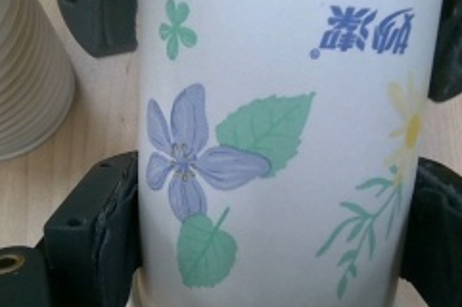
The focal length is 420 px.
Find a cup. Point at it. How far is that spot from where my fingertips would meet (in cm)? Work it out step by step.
Where the fingertips would meet: at (257, 204), depth ≈ 11.4 cm
Cup: at (288, 29), depth ≈ 6.0 cm
Ahead = object depth - fingertip depth = 6.0 - 11.4 = -5.4 cm
Right of the fingertips ≈ 0.0 cm
Down from the fingertips ≈ -2.9 cm
Straight-line distance = √(ahead² + right² + down²) = √((-5.4)² + 0.0² + (-2.9)²) = 6.1 cm
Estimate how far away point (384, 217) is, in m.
0.075
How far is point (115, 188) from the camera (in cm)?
8.6
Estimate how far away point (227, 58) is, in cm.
6.4
